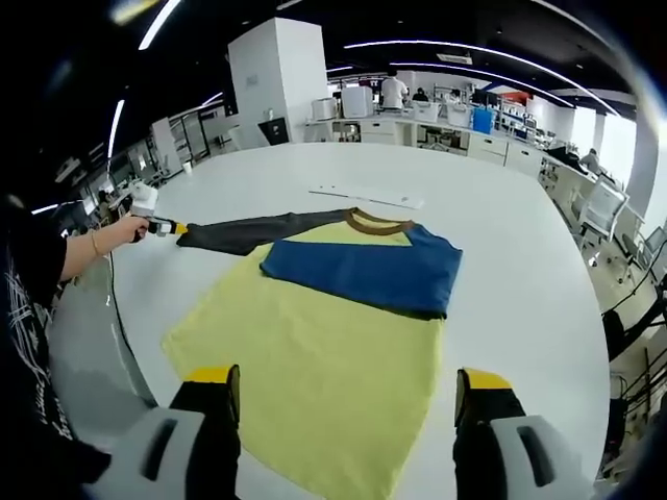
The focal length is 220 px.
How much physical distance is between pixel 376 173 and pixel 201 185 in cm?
81.9

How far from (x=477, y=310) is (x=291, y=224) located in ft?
1.231

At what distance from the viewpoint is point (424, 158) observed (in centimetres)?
73.6

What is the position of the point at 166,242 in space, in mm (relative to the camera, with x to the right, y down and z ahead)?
(-519, -71, 483)

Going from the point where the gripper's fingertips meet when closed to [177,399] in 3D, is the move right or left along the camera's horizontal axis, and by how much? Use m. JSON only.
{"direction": "left", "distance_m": 0.080}

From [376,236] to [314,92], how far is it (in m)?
3.112

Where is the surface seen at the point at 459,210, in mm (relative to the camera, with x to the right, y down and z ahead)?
(260, -126, 438)

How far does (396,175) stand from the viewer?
60.5 cm

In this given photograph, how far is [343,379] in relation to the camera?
0.211 meters

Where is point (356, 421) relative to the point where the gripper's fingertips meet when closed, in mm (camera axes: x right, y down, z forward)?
(1, 96, 48)

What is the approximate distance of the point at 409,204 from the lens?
46.8 cm

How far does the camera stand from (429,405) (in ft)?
0.584

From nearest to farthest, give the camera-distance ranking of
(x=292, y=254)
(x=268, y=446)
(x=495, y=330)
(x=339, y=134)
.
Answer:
1. (x=268, y=446)
2. (x=495, y=330)
3. (x=292, y=254)
4. (x=339, y=134)

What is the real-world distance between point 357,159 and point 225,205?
1.622 ft

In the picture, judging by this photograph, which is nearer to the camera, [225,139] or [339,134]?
[339,134]

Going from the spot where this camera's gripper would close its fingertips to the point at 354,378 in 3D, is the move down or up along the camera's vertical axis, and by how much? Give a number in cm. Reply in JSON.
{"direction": "down", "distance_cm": 6.3}

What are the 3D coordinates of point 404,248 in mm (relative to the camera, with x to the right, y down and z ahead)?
(99, -29, 346)

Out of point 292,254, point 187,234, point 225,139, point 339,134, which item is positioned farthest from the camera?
point 225,139

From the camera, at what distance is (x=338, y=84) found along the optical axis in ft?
14.324

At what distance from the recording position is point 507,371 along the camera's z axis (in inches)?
7.21

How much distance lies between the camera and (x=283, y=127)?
7.367ft

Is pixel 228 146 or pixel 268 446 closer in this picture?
pixel 268 446

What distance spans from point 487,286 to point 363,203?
321 mm

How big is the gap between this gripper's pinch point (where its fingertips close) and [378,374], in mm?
105

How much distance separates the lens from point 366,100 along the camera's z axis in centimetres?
186.1

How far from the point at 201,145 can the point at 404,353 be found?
6.834 meters

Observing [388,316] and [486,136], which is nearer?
[388,316]
